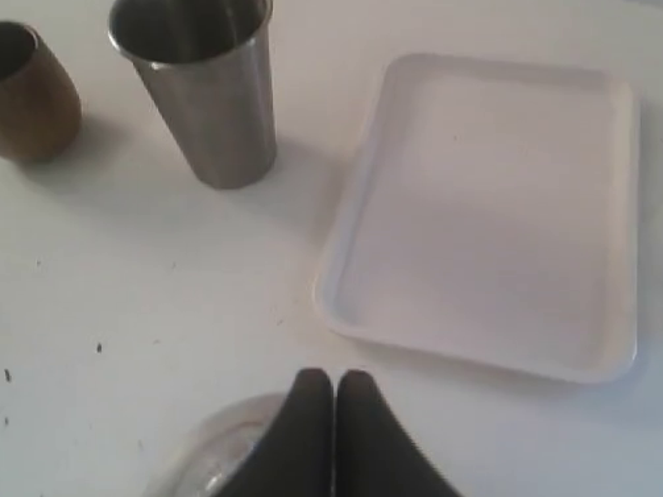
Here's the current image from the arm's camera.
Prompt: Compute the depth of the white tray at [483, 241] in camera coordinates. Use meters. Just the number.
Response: 0.399

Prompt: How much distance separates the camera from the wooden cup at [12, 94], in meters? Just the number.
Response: 0.403

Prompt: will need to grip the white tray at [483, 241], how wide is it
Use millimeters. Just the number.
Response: 179

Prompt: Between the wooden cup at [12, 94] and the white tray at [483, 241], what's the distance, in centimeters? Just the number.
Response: 30.3

